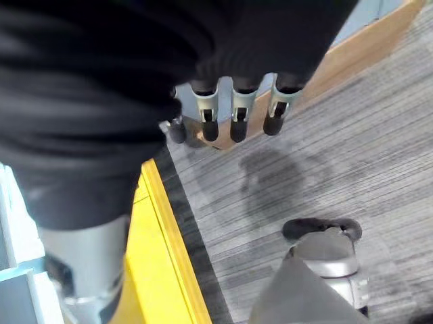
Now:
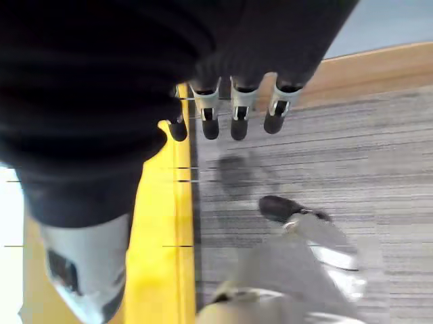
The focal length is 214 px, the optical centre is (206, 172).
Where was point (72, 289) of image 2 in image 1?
on the gripper
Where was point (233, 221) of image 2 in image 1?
[240, 256]
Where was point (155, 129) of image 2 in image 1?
on the gripper
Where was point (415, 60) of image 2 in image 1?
[330, 68]
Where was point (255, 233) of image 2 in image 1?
[263, 261]
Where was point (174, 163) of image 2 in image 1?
[162, 235]
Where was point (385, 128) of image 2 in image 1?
[340, 125]
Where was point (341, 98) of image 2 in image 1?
[289, 114]
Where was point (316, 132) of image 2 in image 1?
[279, 152]
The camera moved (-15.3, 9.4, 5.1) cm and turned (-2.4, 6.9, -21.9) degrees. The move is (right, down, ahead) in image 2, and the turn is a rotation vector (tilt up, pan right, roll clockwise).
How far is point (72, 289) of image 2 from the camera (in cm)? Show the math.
Match in image 1: it moves with the camera, so can't triangulate
Estimated depth ≈ 7.2 cm
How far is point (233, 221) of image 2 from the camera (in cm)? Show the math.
Match in image 1: (240, 256)
Lens distortion: small
With the camera's turn undone = (240, 256) rotated by (2.4, -6.9, 21.9) degrees = (183, 247)
Parallax in x = 183 − 233 = -50 px
Pixels from centre = 183 − 206 = -23 px
Depth = (focal length × move right − pixels from centre × move ahead) / parallax = (214 × (-15.3) − (-23) × 5.1) / (-50) = (-3274.2 − (-117.3)) / (-50) = -3156.9 / (-50) = 63.1 cm
